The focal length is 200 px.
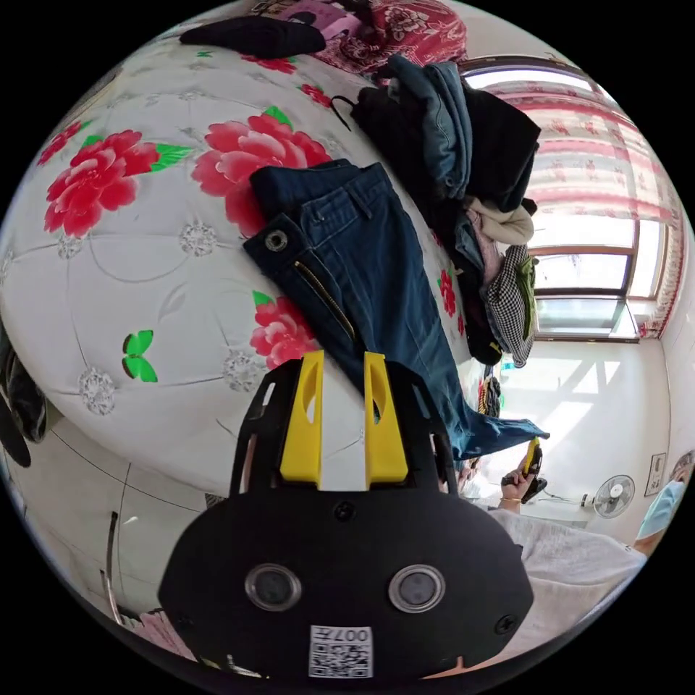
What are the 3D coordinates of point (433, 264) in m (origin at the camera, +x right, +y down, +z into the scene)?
(0.231, -0.241, 0.501)

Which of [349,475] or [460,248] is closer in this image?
[349,475]

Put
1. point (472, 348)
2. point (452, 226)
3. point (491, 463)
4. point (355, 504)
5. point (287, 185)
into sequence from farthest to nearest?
1. point (491, 463)
2. point (472, 348)
3. point (452, 226)
4. point (287, 185)
5. point (355, 504)

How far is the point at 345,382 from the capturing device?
0.844 feet

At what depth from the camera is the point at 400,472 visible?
61 millimetres

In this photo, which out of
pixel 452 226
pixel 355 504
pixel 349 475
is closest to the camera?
pixel 355 504

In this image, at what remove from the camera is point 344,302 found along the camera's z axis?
0.218 metres

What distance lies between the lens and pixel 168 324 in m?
0.117

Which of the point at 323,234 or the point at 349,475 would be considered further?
the point at 349,475

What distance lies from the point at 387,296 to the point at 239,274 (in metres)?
0.193

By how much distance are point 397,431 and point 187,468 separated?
172 mm

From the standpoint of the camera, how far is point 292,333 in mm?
204

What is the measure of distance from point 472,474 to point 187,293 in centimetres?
165.9

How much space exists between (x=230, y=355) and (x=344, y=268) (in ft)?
0.479

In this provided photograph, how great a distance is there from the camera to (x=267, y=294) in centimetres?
18.2

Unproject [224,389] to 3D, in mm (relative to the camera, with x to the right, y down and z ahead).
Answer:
(-104, 31, 149)

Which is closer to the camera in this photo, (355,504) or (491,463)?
(355,504)

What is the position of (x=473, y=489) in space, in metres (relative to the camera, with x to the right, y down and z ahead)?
(1.278, 1.415, 1.567)

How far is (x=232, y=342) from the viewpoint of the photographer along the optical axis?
0.157 m

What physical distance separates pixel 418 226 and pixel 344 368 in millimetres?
430

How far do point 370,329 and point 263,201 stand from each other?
0.184 meters

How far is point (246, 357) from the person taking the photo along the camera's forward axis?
0.544 ft

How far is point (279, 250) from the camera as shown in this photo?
6.39 inches
